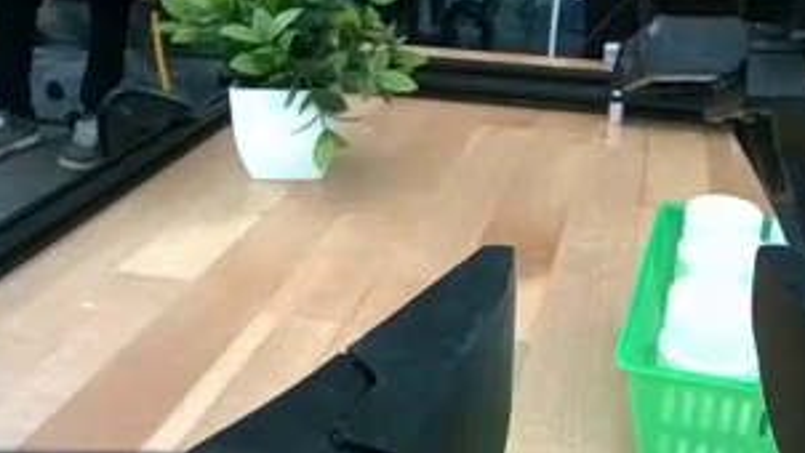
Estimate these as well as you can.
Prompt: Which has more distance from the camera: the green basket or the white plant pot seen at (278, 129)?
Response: the white plant pot

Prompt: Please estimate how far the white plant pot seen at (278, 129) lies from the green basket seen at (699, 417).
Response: roughly 14.3 inches

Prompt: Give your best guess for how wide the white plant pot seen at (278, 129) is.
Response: roughly 2.3 inches

